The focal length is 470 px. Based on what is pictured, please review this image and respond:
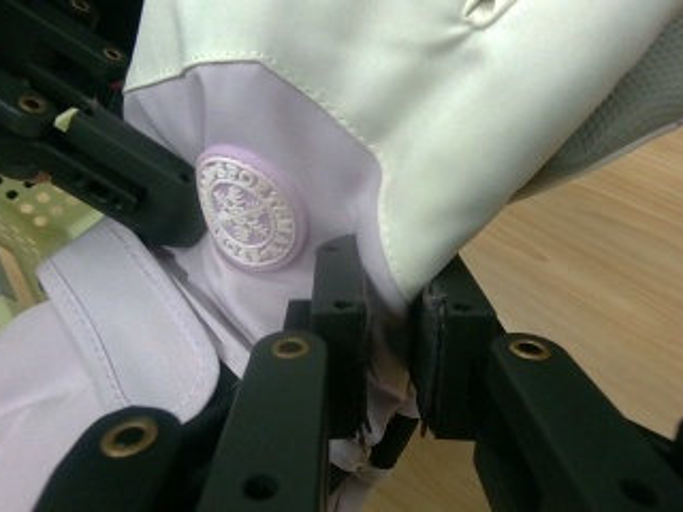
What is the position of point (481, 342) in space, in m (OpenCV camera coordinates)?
(0.023, 0.014, 0.078)

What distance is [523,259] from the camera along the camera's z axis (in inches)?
11.72

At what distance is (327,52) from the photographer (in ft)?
0.249

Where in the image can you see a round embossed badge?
(250,208)

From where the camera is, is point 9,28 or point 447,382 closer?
point 447,382

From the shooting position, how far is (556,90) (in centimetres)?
6.3

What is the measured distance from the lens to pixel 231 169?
3.61 inches

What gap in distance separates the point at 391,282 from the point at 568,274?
24.0cm

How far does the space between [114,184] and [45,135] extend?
0.025m

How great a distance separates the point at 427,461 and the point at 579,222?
0.183m

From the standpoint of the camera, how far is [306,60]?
0.078 metres

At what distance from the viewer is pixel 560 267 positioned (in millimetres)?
290

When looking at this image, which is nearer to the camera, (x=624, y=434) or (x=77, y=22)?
(x=624, y=434)

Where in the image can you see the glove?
(419,97)

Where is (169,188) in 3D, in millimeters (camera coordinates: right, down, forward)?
(-37, -14, 99)

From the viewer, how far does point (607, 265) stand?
0.933 ft

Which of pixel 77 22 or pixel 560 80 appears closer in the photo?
pixel 560 80

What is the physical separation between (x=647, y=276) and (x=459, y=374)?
25.5 cm

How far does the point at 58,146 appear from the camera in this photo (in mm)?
106
